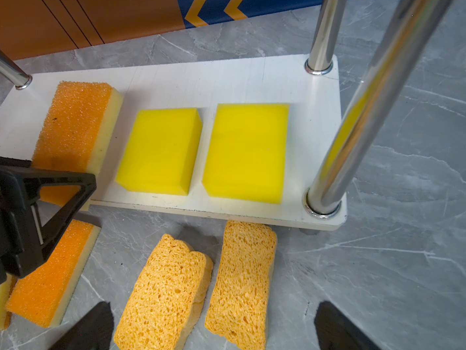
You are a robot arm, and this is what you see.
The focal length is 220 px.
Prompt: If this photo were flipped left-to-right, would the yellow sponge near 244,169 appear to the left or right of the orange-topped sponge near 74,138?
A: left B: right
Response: A

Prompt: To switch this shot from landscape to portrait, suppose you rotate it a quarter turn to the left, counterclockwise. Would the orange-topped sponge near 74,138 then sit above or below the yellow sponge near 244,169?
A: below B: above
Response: A

